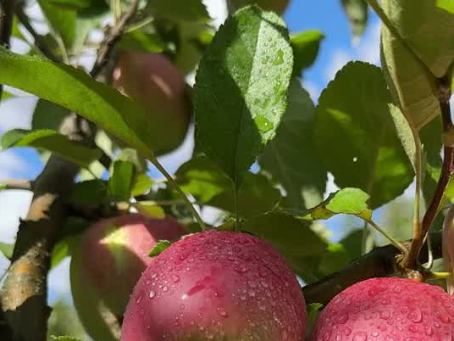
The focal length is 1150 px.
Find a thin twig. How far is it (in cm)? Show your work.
Pixel: (441, 178)
Edges: (415, 267), (448, 83)
Apparent size = sqrt((448 - 415)^2 + (267 - 83)^2) = 187 px
Actual size: about 6.7 cm
Depth = focal length * actual size / apparent size = 1150 * 6.7 / 187 = 41.2 cm
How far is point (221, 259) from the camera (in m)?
0.42
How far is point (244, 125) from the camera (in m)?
0.45
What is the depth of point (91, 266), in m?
0.59
